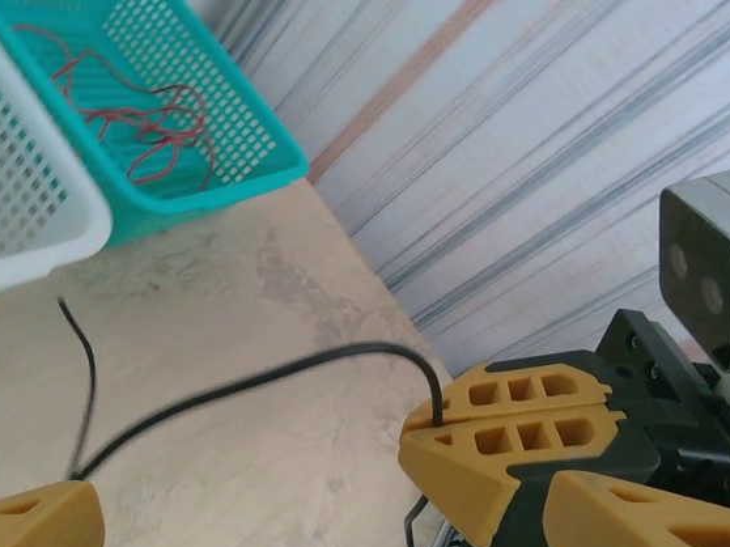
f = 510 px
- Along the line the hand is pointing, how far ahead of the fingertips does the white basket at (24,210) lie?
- 10.9 inches
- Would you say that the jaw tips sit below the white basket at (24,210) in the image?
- yes
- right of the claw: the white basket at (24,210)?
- no
